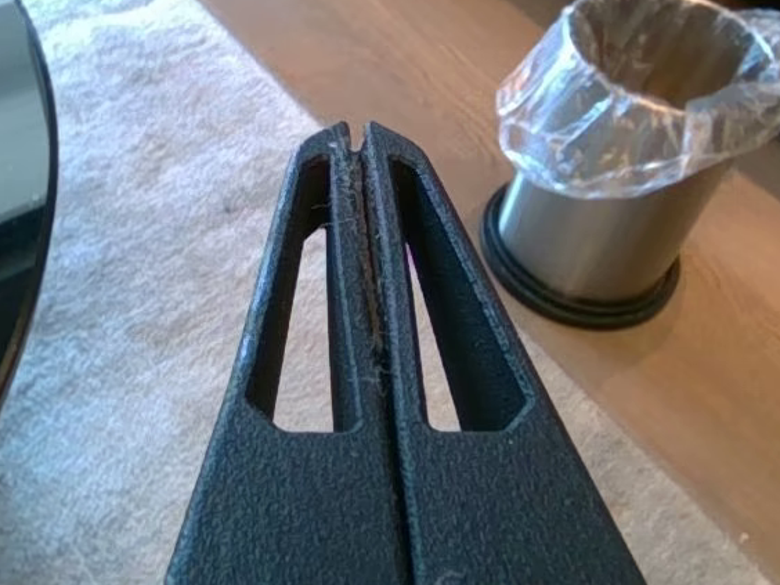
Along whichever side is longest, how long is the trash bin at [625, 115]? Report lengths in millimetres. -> 363mm.
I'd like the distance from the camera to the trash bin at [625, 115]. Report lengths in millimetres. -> 780mm.
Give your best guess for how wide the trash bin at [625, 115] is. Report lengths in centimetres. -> 22.1cm.
